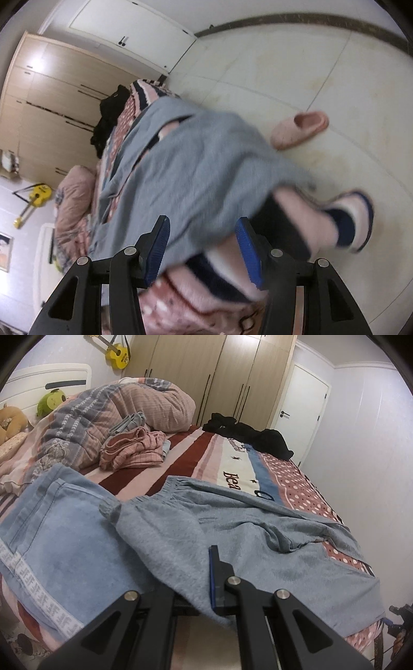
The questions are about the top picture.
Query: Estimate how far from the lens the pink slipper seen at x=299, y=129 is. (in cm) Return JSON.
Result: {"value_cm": 54.0}
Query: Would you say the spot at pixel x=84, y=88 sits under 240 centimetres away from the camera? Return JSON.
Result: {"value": true}
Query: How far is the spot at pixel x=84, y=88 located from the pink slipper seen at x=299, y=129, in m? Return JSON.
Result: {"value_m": 2.207}
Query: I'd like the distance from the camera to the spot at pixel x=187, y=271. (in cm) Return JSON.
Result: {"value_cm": 13.7}
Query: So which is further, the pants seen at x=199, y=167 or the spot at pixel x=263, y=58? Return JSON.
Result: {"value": "spot at pixel x=263, y=58"}
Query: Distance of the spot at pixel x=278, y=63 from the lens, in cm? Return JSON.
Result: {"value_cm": 79.1}
